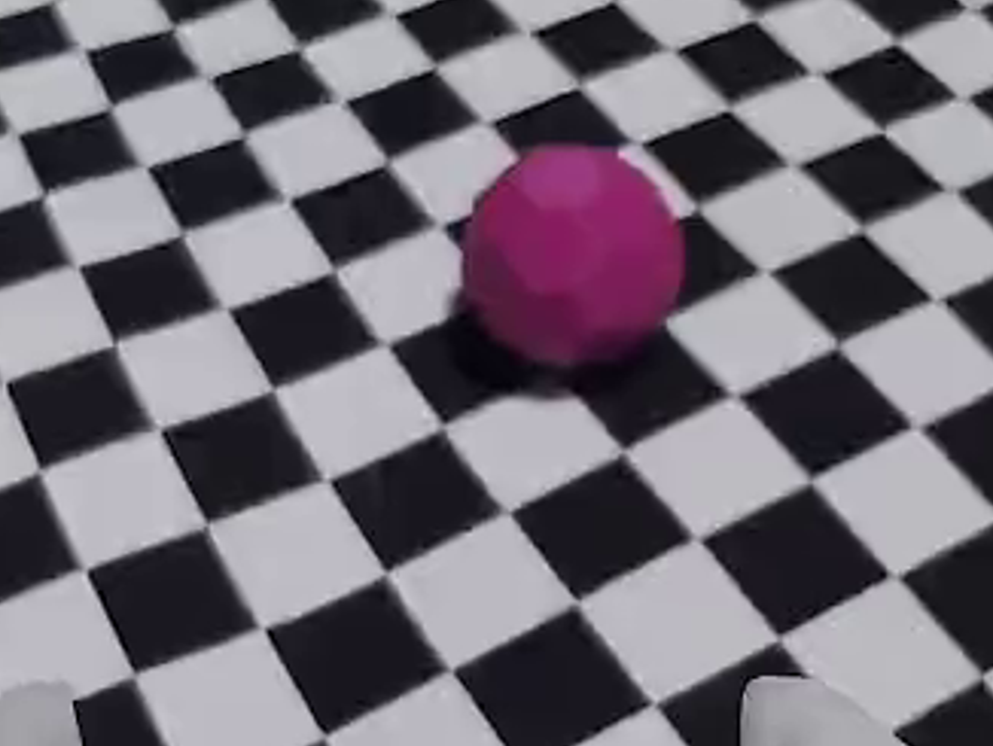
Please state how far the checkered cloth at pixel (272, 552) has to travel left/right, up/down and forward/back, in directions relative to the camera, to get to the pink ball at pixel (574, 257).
right 1.7 in, up 1.7 in, forward 0.0 in
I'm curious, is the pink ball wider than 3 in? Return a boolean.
false
